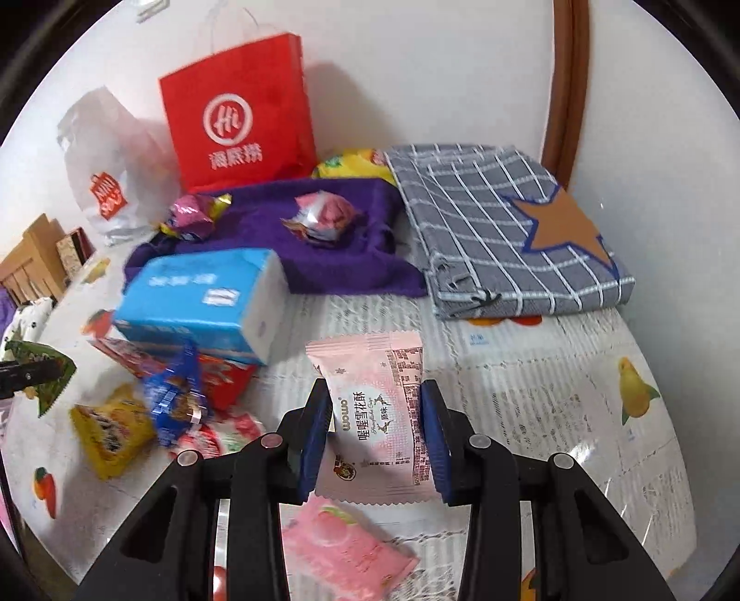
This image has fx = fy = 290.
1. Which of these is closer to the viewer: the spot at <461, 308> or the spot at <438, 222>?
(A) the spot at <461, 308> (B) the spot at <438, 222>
A
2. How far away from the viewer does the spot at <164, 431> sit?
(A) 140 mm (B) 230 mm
A
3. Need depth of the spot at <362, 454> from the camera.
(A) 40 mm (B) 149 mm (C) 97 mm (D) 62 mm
C
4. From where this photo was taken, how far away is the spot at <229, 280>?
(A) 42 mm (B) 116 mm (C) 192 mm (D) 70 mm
C
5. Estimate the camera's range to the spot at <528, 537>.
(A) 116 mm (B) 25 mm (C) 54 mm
A
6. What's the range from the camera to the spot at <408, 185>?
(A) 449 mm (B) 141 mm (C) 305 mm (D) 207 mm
C
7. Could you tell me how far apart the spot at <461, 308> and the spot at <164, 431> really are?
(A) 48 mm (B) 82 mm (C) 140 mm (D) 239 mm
D
